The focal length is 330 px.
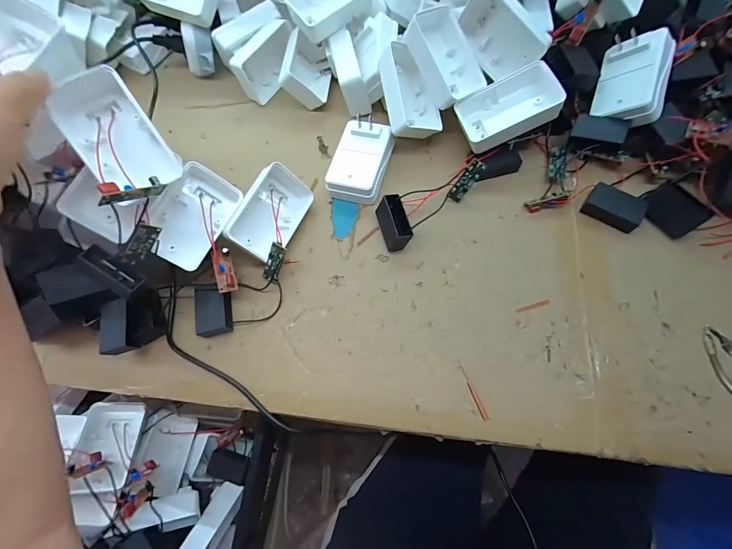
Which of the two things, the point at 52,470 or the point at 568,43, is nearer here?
the point at 52,470

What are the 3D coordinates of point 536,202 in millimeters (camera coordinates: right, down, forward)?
(170, -72, 334)

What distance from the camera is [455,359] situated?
296 mm

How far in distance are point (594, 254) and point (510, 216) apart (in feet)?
0.276

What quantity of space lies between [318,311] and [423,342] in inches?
4.11

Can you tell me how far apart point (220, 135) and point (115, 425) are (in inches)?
14.77

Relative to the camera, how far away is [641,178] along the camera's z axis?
1.134ft

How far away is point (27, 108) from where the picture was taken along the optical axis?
22.6 centimetres

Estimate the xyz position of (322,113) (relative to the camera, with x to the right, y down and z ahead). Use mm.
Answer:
(-54, -199, 412)

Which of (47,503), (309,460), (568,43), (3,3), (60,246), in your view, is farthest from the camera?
(309,460)

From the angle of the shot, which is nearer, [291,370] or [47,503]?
[47,503]

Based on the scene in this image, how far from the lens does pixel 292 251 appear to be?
1.144 feet

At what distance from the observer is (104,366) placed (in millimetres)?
323

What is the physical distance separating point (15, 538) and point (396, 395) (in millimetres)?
244

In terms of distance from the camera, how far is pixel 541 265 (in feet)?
1.057

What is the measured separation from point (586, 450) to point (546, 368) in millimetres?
66

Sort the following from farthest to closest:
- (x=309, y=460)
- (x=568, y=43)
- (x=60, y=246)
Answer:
(x=309, y=460) > (x=568, y=43) > (x=60, y=246)

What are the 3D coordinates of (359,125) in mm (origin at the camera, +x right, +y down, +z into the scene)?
(-7, -159, 358)

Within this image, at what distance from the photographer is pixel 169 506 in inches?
14.52

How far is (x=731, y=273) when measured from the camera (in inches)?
12.19

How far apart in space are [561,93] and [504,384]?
270mm

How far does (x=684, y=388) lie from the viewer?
0.900ft
